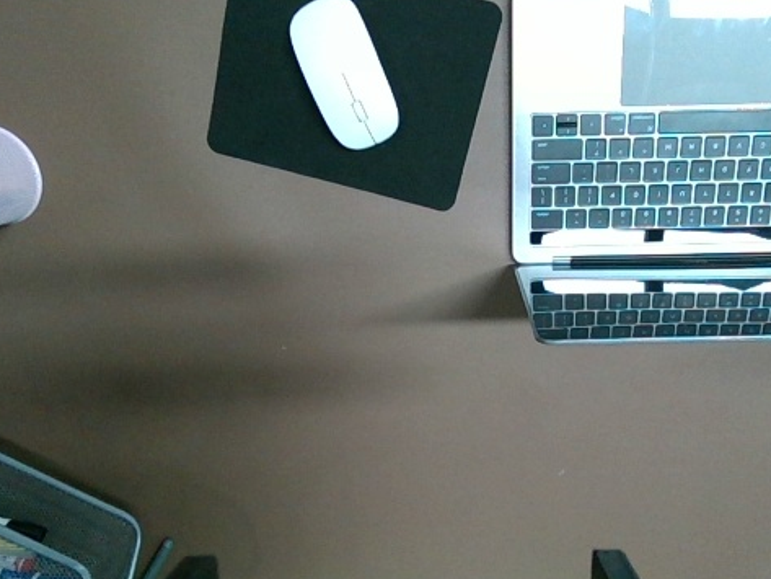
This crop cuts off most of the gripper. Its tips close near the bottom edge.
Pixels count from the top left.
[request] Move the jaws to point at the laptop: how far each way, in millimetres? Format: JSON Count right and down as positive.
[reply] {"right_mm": 212, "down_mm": -192}
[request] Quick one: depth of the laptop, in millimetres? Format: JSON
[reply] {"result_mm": 492}
